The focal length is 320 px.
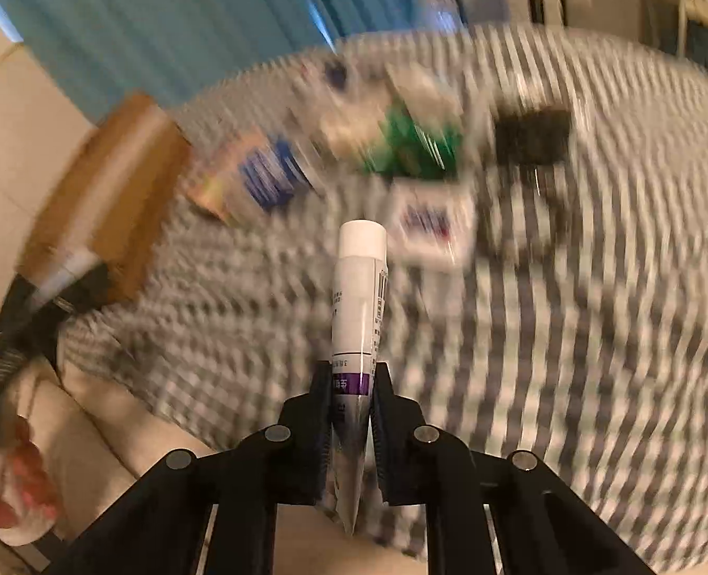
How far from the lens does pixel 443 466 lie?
0.06 m

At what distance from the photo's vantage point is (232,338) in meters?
0.24

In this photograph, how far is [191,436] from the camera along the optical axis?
0.22 m

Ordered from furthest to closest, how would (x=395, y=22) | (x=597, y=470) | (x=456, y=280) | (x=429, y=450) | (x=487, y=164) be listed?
1. (x=395, y=22)
2. (x=487, y=164)
3. (x=456, y=280)
4. (x=597, y=470)
5. (x=429, y=450)

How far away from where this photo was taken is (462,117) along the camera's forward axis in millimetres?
262

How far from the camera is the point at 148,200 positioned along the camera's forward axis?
341 millimetres

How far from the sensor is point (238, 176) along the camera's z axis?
0.856ft

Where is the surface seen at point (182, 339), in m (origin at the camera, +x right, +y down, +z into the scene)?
(-0.159, 0.049, 0.267)

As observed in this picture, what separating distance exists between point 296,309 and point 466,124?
0.729 feet

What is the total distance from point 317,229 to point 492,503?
0.24 m

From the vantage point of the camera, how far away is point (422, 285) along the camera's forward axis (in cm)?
20.2

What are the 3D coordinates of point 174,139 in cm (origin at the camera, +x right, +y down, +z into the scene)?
(-26.3, -21.8, 38.5)

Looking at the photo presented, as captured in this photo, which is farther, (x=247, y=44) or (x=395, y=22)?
(x=395, y=22)

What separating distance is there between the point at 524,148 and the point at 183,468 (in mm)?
266

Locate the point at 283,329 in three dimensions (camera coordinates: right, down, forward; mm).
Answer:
(-52, 31, 235)

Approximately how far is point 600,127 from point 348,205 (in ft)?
0.82

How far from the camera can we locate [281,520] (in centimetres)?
16.1

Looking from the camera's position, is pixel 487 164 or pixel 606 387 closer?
pixel 606 387

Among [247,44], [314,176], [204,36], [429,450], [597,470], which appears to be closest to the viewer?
[429,450]

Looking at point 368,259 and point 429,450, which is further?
point 368,259

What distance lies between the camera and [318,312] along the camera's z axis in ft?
0.76

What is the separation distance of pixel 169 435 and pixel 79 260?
20.4cm

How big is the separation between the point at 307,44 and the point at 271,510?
2.14 metres
